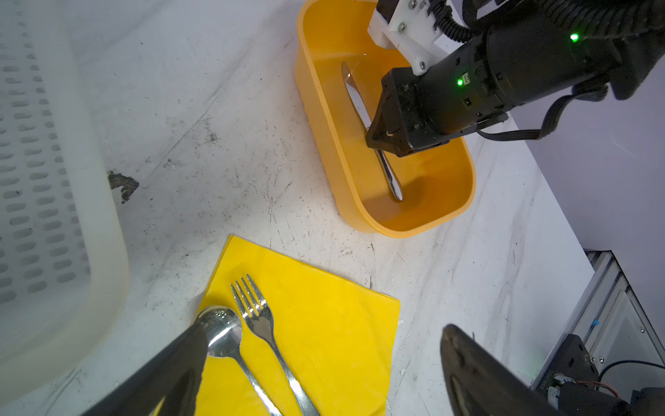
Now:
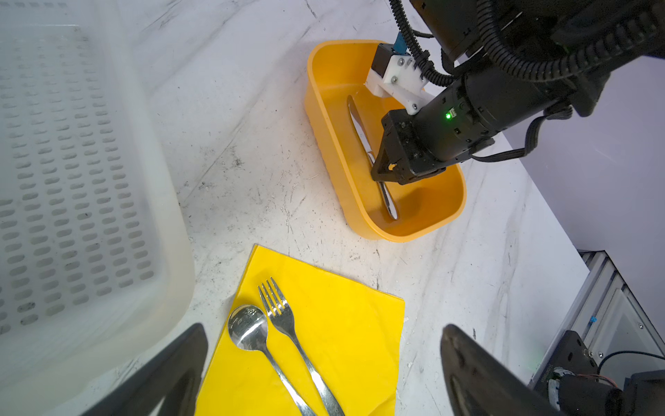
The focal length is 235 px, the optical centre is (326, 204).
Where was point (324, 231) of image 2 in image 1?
[312, 222]
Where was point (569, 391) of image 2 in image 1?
[570, 401]
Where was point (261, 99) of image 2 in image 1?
[244, 64]
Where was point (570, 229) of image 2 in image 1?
[576, 227]
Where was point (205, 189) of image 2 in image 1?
[171, 167]
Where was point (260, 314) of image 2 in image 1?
[231, 317]
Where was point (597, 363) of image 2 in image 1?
[599, 370]
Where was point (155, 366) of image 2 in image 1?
on the gripper
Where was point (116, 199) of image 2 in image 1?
[55, 175]
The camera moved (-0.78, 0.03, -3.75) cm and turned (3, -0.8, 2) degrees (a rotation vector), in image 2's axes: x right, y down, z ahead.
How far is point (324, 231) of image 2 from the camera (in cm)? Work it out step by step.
Match in image 1: (312, 222)
Lens distortion: small
With the camera's turn undone = (312, 222) rotated by (-3, 0.8, -2) degrees = (316, 235)
Disparity in x = 316 - 324 = -8 px, too small to triangulate
Depth by eye ≈ 29.0 cm
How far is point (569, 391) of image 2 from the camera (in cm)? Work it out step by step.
Match in image 1: (570, 401)
Lens distortion: small, but non-square pixels can throw off triangulation
Depth by eye ≈ 31.8 cm
